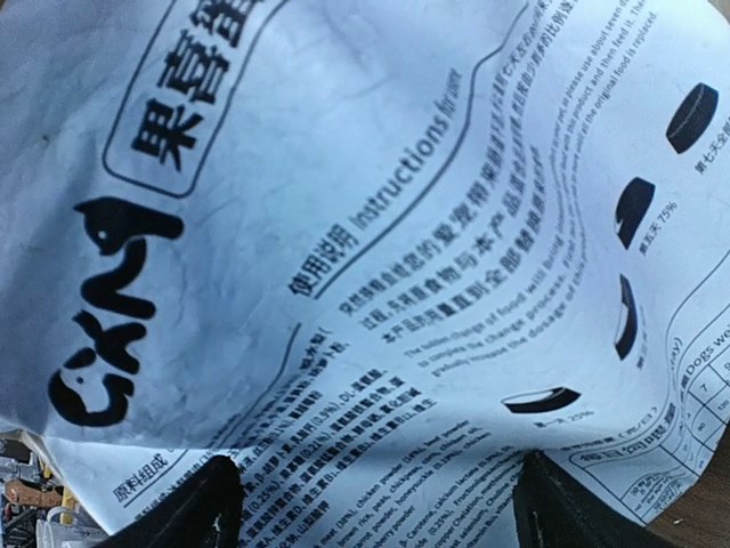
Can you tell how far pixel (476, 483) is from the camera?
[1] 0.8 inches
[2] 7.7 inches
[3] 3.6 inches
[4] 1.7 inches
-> 3
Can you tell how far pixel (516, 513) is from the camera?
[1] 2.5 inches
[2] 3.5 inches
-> 2
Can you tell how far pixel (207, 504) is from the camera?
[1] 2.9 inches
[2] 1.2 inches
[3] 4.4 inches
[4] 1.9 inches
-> 1
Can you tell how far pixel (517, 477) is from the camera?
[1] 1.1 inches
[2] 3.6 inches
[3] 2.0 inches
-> 2
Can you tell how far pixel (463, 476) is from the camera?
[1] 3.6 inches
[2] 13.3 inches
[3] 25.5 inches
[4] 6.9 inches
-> 1
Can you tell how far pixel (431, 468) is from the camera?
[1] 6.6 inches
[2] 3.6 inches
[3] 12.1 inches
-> 2
